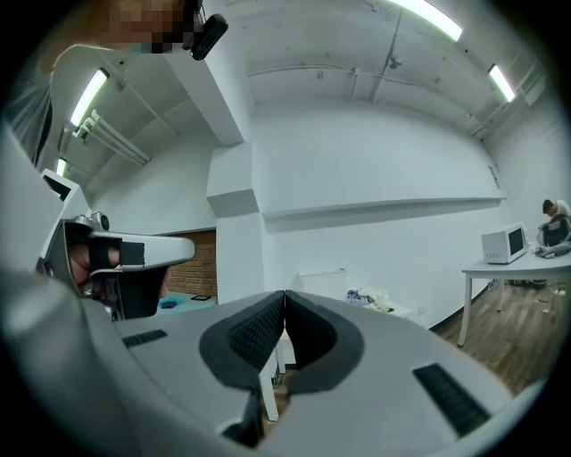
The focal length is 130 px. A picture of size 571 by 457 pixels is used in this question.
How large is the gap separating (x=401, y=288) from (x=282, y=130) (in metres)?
1.967

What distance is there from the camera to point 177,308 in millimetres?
733

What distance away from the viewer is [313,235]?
1151mm

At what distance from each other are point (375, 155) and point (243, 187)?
1276 mm

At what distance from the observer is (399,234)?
1.062 metres

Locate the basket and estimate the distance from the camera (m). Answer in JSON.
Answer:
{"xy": [320, 278], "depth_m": 0.840}

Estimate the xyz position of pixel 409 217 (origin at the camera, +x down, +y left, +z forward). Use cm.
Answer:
(-9.9, -126.6, 108.2)

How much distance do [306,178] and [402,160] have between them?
108.9 centimetres

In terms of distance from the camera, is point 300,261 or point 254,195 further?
point 300,261

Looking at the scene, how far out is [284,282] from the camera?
108.5cm

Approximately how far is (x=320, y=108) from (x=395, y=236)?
5.501 feet

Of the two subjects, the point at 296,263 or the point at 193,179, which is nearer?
the point at 296,263

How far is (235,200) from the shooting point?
987 millimetres

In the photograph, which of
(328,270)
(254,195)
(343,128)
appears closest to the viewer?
(254,195)

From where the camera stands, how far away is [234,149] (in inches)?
41.22

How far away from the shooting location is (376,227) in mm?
1103

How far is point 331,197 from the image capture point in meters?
1.045

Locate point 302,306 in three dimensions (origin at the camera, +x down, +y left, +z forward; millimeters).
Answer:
(54, -12, 83)
